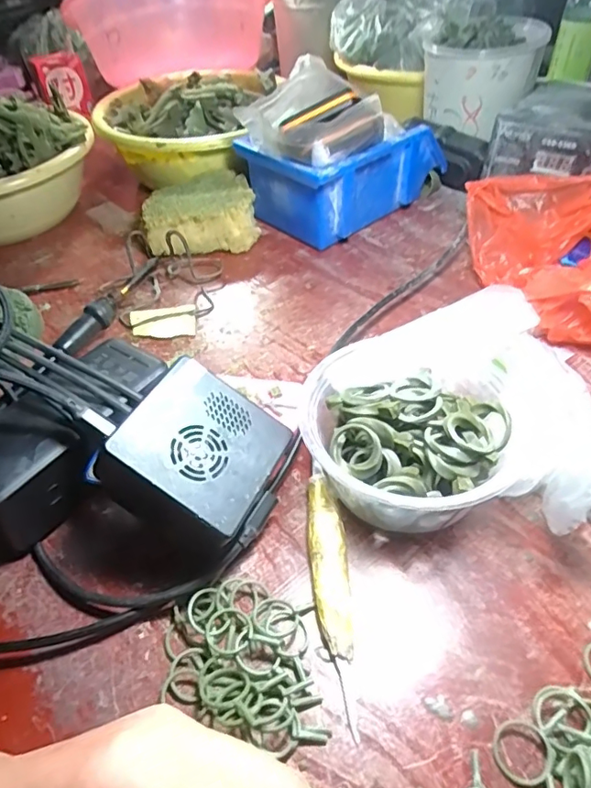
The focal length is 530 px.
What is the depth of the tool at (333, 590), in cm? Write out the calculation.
Opposite edges: (323, 474), (354, 742)
Actual size across the view ≈ 13.7 cm
Size in pixels = √((354 − 323)² + (742 − 474)²) = 270 px
Depth = focal length × actual size / size in pixels = 530 × 13.7 / 270 = 26.9 cm
